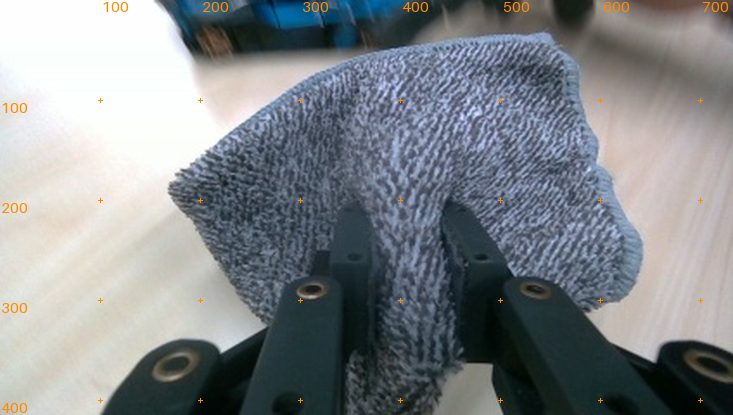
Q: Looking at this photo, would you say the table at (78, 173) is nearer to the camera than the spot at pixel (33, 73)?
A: Yes.
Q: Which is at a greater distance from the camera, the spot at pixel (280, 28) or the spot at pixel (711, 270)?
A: The spot at pixel (280, 28).
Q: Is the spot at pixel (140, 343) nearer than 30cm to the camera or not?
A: Yes.
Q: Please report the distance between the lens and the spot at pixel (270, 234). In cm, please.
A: 11.5cm.
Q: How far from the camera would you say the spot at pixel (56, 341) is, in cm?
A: 13.1cm.
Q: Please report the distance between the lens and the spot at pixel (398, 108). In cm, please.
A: 10.0cm.
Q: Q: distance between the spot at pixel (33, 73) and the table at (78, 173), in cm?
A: 8.2cm.
